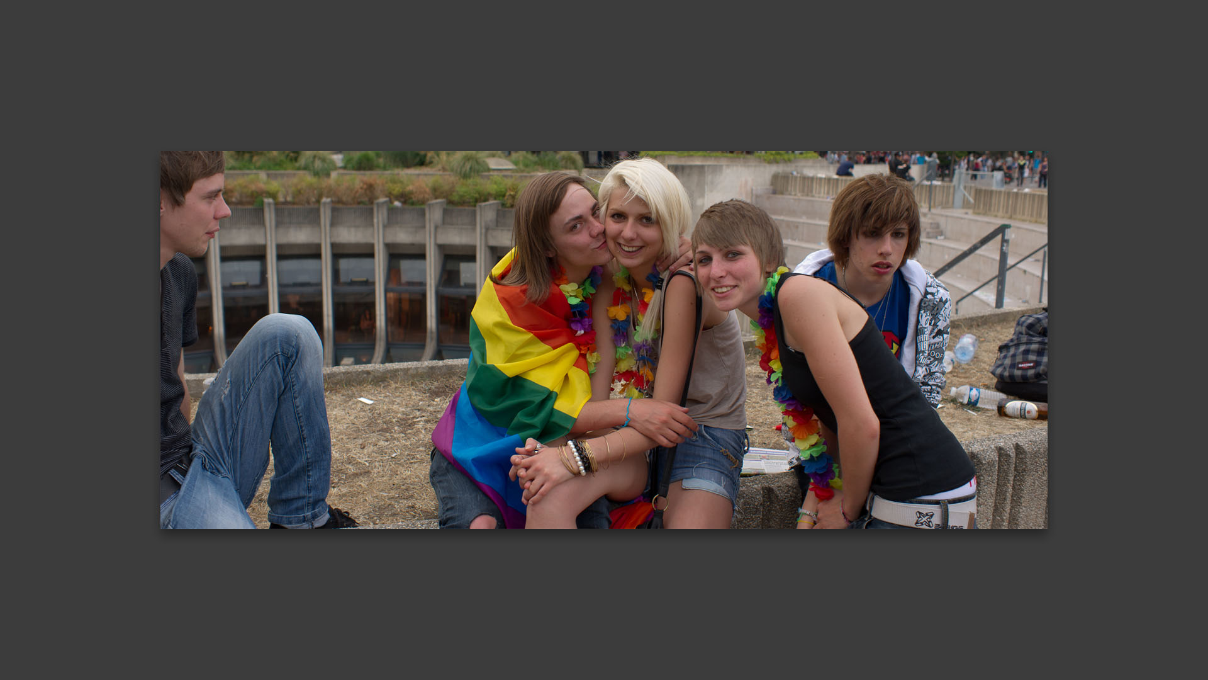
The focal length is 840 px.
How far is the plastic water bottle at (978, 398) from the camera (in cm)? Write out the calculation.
Edges: (950, 388), (1006, 399)
True size ≈ 38.1 cm
Size in pixels = sqrt((1006 - 950)^2 + (399 - 388)^2) = 57 px
Distance from the camera = focal length * true size / size in pixels = 840 * 38.1 / 57 = 561.5 cm
